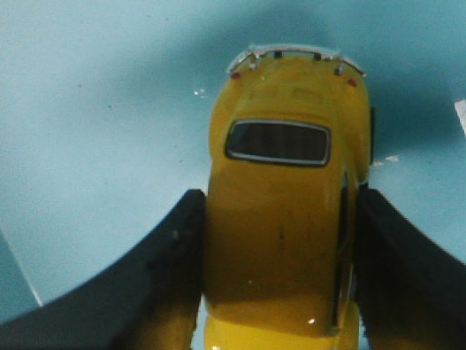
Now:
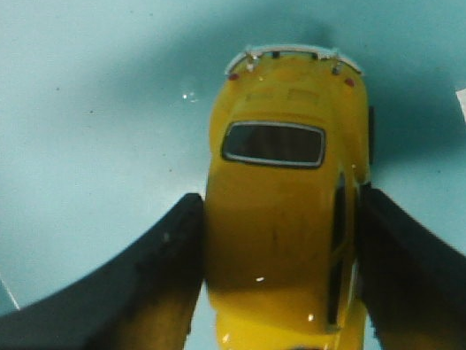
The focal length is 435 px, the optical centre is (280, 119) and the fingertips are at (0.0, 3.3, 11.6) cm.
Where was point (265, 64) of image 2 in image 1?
[267, 63]
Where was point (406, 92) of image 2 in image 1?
[403, 93]
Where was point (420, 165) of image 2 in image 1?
[416, 164]
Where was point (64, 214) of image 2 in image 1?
[79, 205]
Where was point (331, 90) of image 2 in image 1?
[334, 90]
